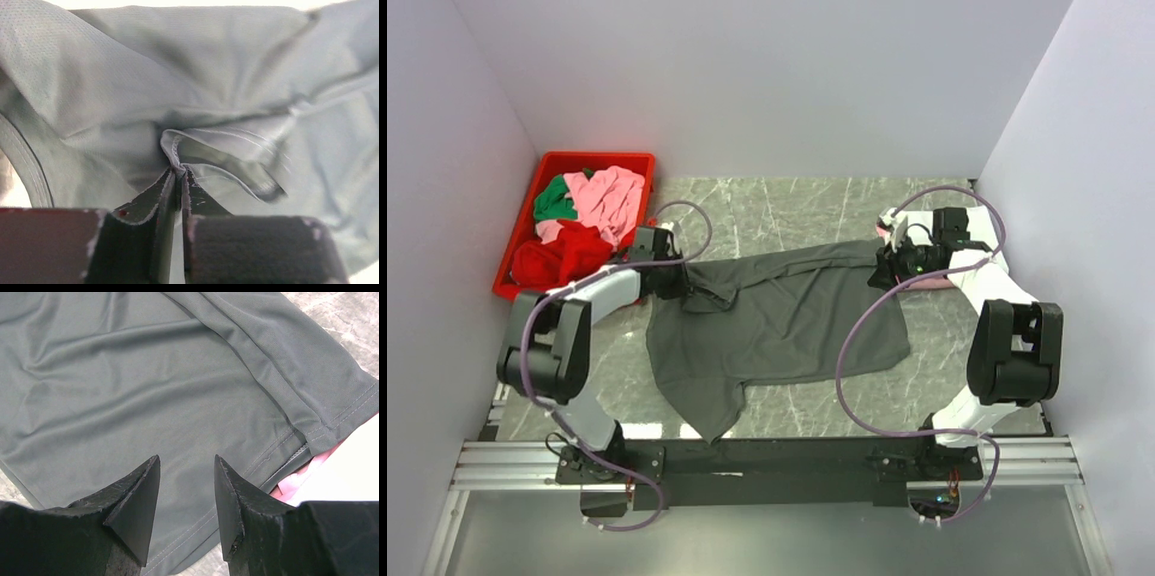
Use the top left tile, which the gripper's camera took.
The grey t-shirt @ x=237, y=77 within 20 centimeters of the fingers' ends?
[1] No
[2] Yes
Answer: 2
